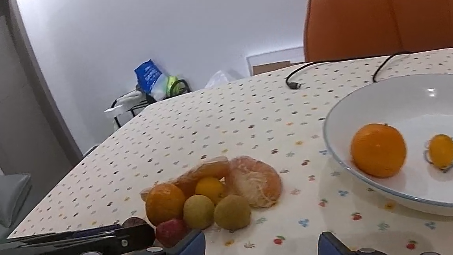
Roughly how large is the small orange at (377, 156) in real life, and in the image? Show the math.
Real size ≈ 3.8 cm
Edges: (376, 177), (380, 124)
Size in the image = √((380 − 376)² + (177 − 124)²) = 53 px
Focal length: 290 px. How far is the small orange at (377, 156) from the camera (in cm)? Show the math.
Distance from the camera = focal length × real size / size in the image = 290 × 3.8 / 53 = 20.8 cm
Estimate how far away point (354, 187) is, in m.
0.219
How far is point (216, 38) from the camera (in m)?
1.710
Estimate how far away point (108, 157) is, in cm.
42.8
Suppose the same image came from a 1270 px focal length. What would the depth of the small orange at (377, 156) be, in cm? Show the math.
Distance from the camera = focal length × real size / size in the image = 1270 × 3.8 / 53 = 91.1 cm
